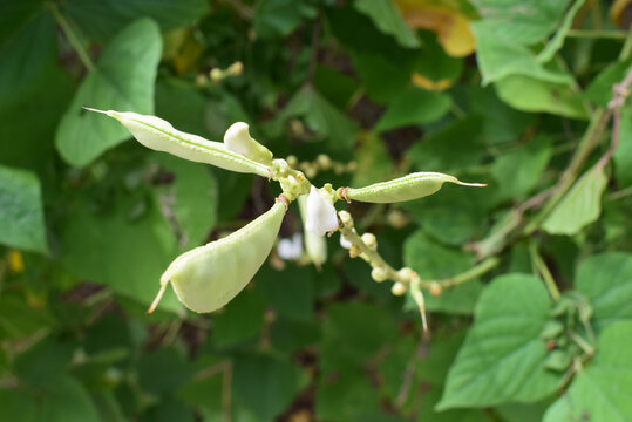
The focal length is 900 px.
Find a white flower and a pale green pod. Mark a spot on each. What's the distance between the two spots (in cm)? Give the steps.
White flower: at (319, 213), depth: about 25.7 cm
Pale green pod: at (183, 143), depth: about 25.2 cm
Gap in the image plane: about 4.3 cm
Depth gap = 25.7 - 25.2 = 0.5 cm
Straight-line distance = sqrt(gap in the image plane^2 + depth gap^2) = sqrt(4.3^2 + 0.5^2) = 4.3 cm
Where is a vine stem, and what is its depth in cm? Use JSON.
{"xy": [72, 38], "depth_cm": 42.5}
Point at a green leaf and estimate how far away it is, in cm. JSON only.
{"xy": [111, 93], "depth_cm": 39.5}
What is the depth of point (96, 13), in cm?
43.7
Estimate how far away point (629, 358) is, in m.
0.364
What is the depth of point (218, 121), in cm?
44.7
